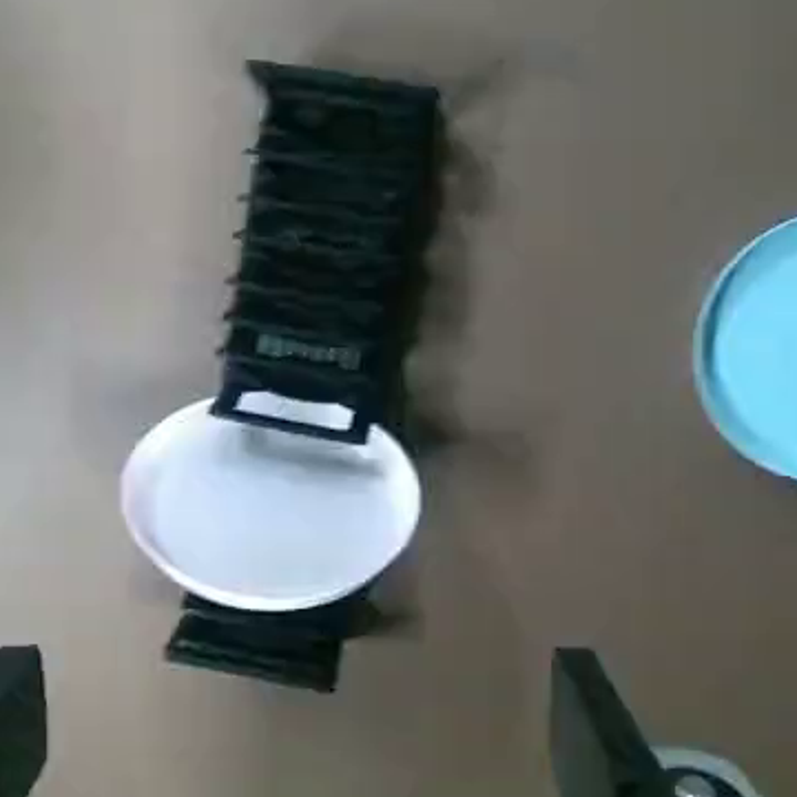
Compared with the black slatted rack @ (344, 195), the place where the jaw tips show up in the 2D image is lower.
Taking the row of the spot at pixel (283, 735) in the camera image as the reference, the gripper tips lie above it.
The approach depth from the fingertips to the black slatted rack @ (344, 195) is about 43 cm.
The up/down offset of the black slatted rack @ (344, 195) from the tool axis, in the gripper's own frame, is 11 cm up.
